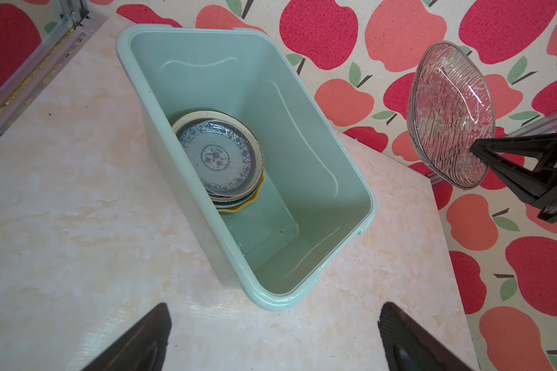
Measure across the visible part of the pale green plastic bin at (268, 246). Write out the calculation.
Actual size ≈ 35.1 cm
Opposite edges: (183, 28), (318, 277)
Size in pixels = √((318 - 183)² + (277 - 28)²) = 283 px
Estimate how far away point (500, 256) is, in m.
0.660
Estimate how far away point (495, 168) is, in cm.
25.5
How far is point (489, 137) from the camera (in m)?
0.278
